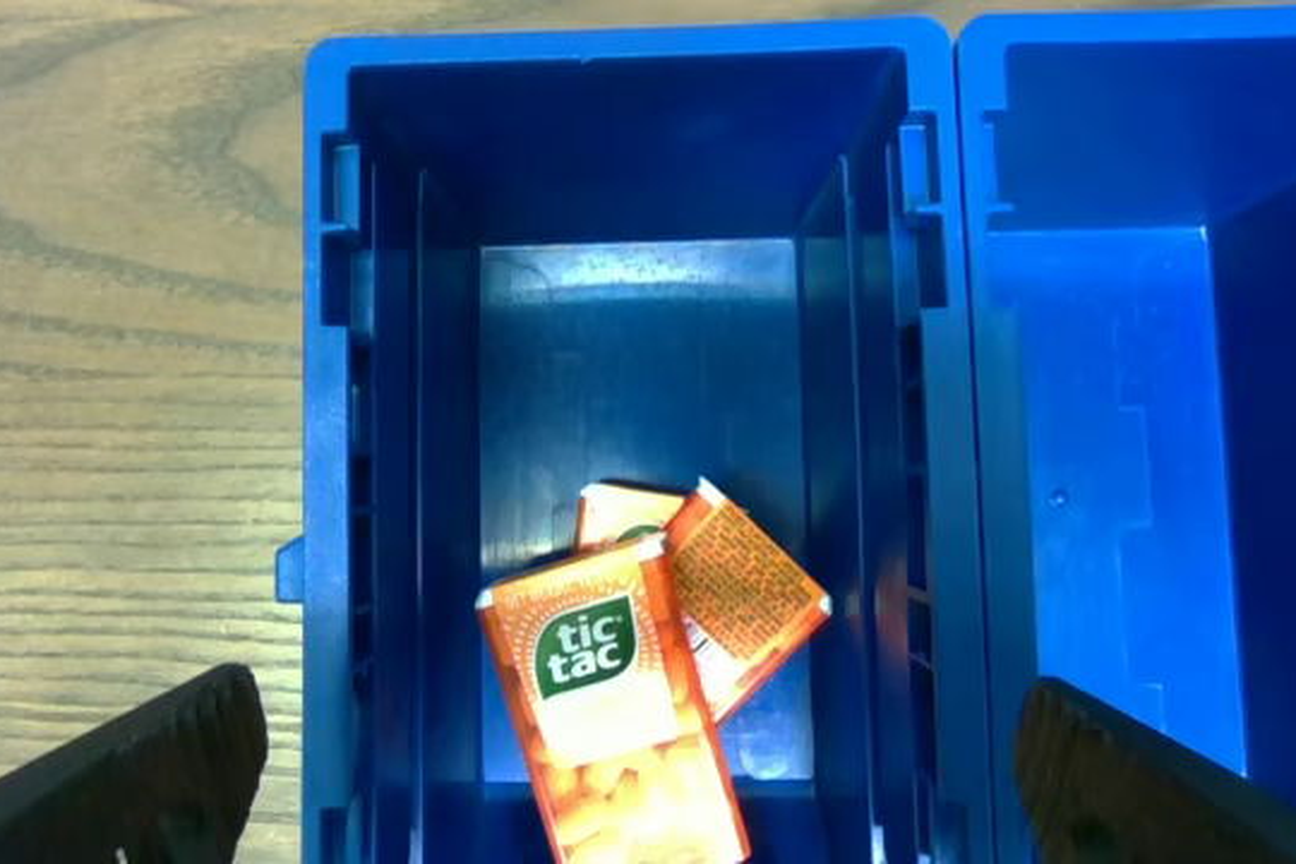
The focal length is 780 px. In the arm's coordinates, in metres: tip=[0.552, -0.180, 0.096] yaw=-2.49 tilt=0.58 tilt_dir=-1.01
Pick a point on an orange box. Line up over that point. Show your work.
Orange box: at (582, 622)
Spot straight below the gripper: (624, 654)
Offset right in the picture ≈ -0.008 m
Offset up in the picture ≈ 0.006 m
Picture right, in the arm's axes = (cos(yaw), sin(yaw)) = (cos(-2.49), sin(-2.49)) = (-0.795, -0.606)
Picture up, in the arm's axes = (-sin(yaw), cos(yaw)) = (0.606, -0.795)
Move = offset right × picture right + offset up × picture up = -0.008 × (-0.795, -0.606) + 0.006 × (0.606, -0.795) = (0.010, 0.000) m
New position = tip + move = (0.552, -0.180) + (0.010, 0.000) = (0.562, -0.180) m
Distance to move = √(0.010² + 0.000²) = 0.010 m
Already lined up (within 0.02 m)? 0.010 < 0.02, so yes
